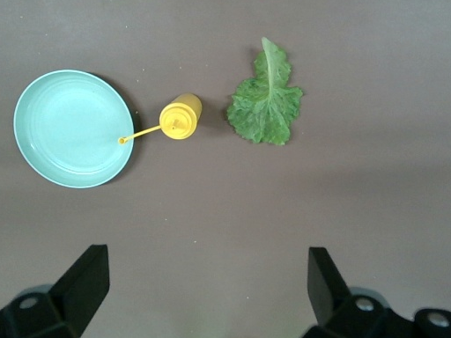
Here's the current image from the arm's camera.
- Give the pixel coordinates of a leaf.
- (265,98)
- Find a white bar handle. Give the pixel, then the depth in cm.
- This image doesn't seem to have a white bar handle in it.
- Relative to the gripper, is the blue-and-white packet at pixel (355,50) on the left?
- I can't find the blue-and-white packet in this picture.
